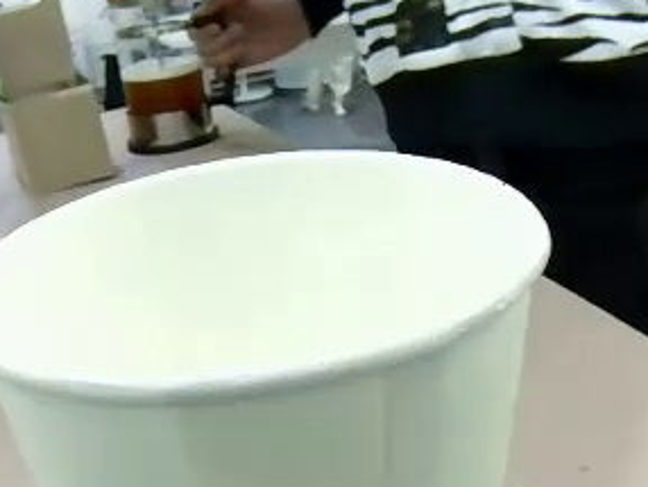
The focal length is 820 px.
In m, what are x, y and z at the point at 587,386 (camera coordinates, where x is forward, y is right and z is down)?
(0.366, 0.123, 0.064)

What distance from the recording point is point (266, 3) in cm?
83.2

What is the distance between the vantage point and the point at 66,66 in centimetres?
80.2

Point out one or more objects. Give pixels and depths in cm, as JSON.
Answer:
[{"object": "drink", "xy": [166, 94], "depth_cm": 82.7}]

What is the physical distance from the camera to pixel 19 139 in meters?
0.713

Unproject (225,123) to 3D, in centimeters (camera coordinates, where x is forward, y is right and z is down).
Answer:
(91.9, -10.9, -13.6)

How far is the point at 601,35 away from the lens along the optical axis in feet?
1.703

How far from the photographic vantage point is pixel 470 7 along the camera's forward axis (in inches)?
21.54

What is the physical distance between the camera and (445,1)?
0.556 metres

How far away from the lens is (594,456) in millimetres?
318

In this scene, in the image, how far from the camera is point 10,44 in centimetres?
76.5

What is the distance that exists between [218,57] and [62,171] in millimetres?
212
